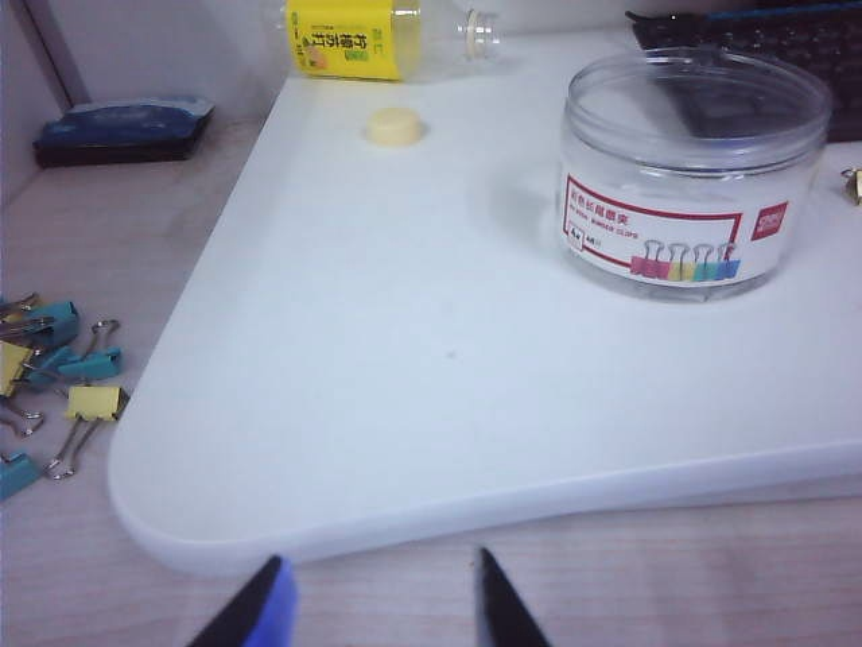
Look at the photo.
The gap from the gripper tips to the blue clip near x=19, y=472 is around 25 centimetres.
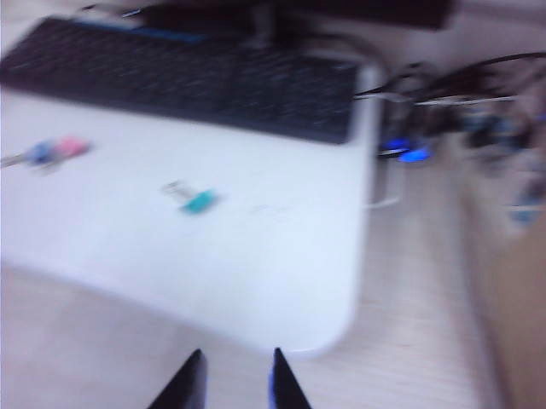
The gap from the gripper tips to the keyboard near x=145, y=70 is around 44 centimetres.
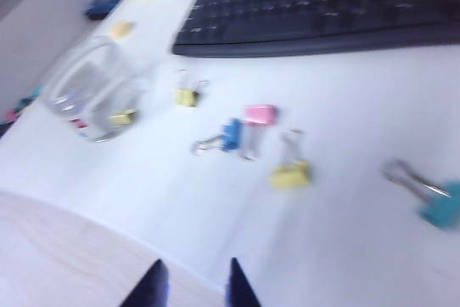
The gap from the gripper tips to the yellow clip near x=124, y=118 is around 33 centimetres.
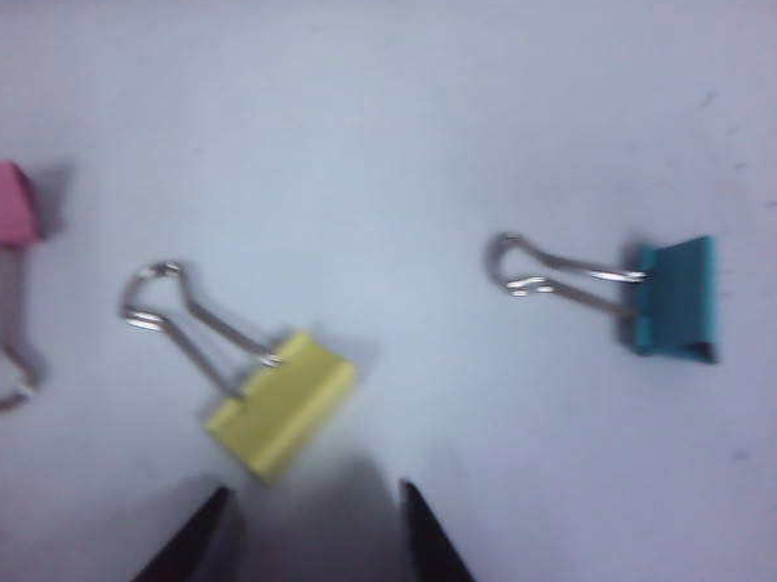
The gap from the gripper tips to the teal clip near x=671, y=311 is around 8 centimetres.
